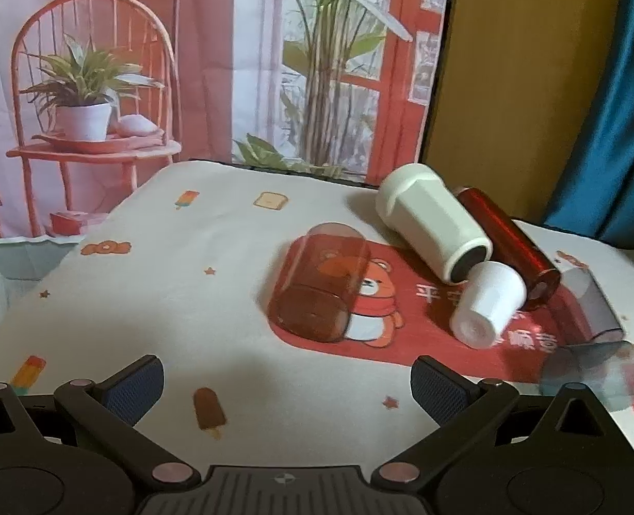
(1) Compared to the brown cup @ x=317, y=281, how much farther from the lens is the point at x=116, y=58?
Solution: ~297 mm
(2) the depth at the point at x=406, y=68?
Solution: ~662 mm
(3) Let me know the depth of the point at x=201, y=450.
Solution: ~235 mm
